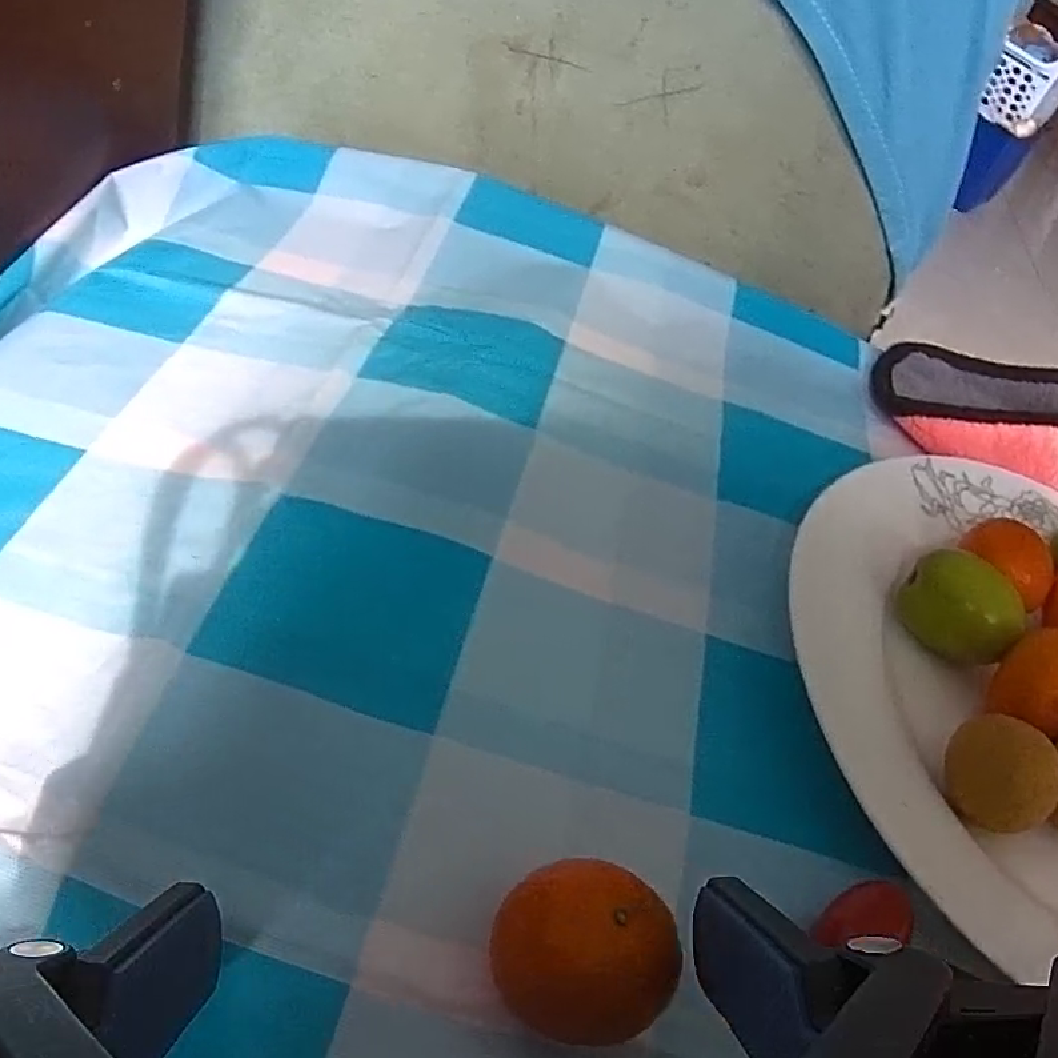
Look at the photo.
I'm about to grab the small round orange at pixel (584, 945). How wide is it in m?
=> 0.03 m.
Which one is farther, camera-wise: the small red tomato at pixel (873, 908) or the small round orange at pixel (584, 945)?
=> The small red tomato.
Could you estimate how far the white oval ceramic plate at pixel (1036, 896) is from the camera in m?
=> 0.20 m.
